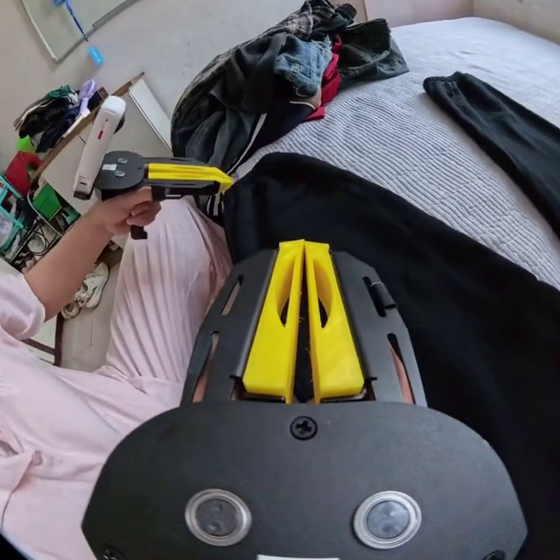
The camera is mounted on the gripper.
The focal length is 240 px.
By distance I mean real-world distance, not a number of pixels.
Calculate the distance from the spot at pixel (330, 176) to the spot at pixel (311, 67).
Approximately 32.6 cm.
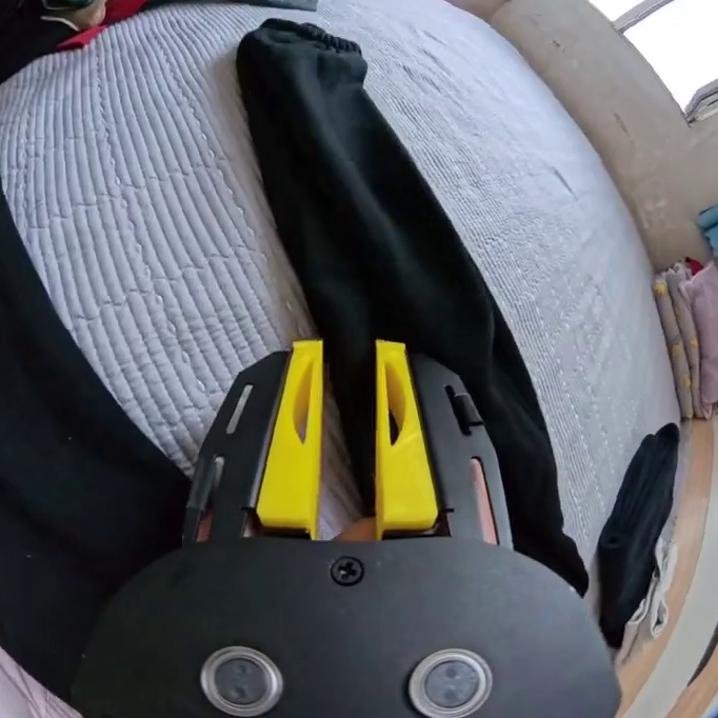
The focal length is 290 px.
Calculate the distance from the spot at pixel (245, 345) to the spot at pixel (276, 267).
Approximately 6.6 cm.
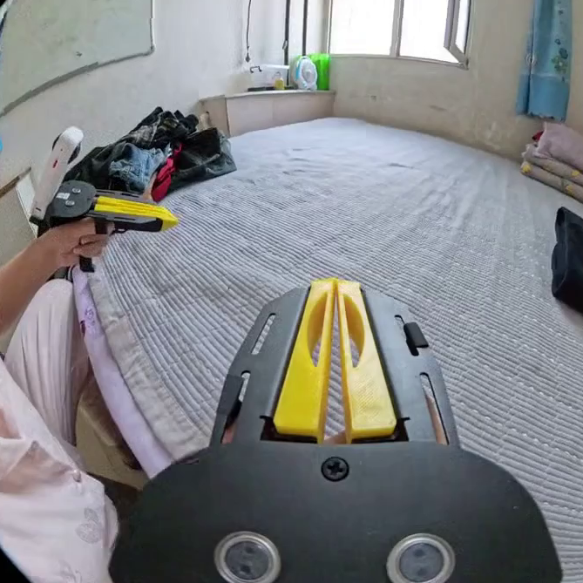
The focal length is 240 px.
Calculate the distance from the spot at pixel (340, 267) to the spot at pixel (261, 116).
Approximately 193.4 cm.
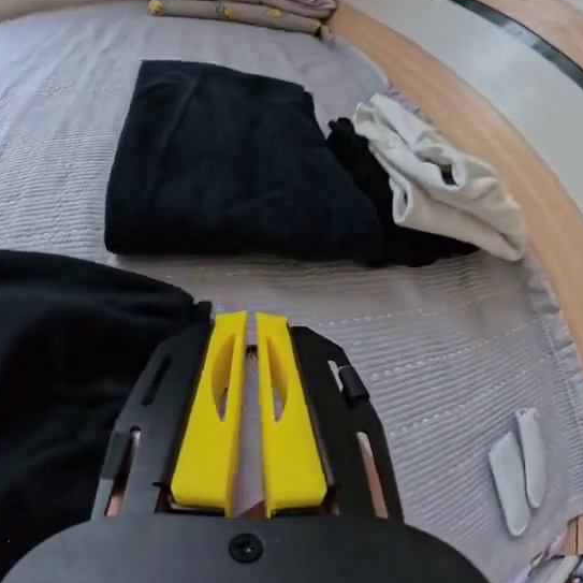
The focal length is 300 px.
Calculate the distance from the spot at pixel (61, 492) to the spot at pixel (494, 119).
Approximately 98.6 cm.
